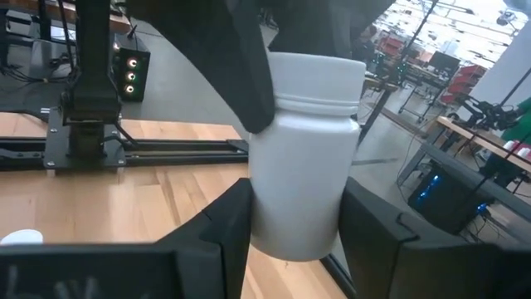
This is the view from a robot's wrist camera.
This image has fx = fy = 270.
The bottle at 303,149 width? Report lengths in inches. 1.5 inches
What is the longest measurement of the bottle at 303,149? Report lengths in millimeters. 74 millimeters
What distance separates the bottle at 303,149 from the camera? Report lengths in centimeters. 8.7 centimeters
